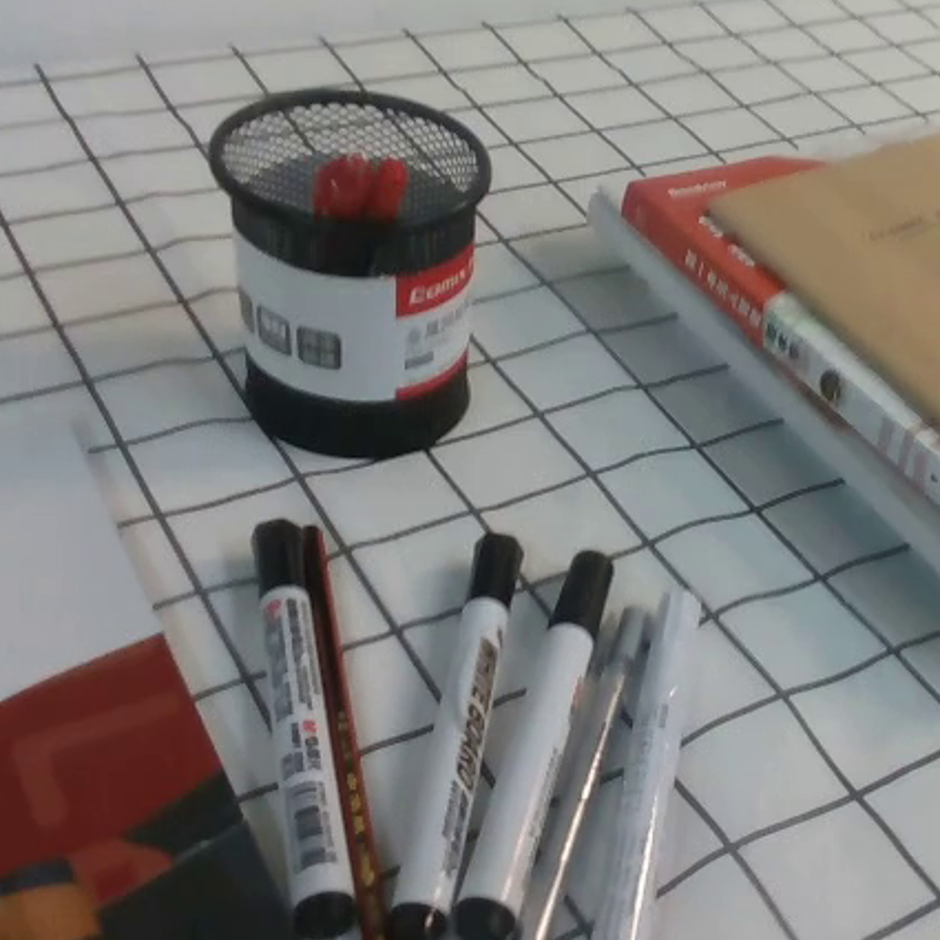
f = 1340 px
### which way would the whiteboard marker seen at column 315, row 837 have to go, left or right, to be in the middle of the frame horizontally?
Right

### If the fingers spread to 3 centimetres, is the whiteboard marker seen at column 315, row 837 narrow enough for them? Return a boolean.
True

